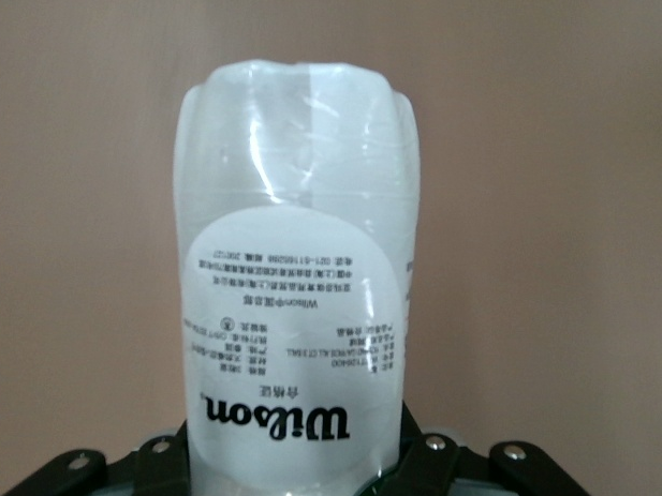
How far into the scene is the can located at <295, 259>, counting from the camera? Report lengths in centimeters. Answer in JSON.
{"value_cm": 9.6}
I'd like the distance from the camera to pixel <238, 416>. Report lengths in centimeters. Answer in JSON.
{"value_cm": 10.1}
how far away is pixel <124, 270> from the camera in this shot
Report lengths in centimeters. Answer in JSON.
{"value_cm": 22.4}
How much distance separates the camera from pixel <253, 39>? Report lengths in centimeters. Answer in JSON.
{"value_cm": 22.3}
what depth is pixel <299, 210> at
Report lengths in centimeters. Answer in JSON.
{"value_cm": 9.7}
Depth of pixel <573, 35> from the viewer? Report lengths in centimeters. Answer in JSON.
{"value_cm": 24.3}
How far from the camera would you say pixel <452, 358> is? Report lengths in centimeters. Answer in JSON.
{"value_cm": 25.0}
